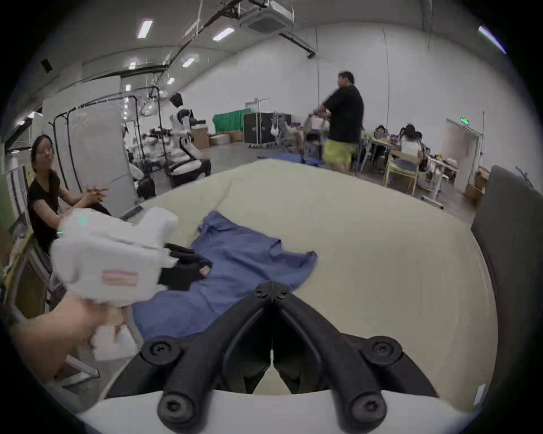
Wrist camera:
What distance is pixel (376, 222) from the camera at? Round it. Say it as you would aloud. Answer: Two feet.
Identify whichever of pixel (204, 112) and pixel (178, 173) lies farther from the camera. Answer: Pixel (204, 112).
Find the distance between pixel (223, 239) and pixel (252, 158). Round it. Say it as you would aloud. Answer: Twelve feet.
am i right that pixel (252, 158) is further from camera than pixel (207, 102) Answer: Nope.
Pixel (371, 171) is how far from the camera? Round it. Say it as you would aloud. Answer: Eleven feet.
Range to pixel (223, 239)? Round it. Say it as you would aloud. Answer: Two feet.
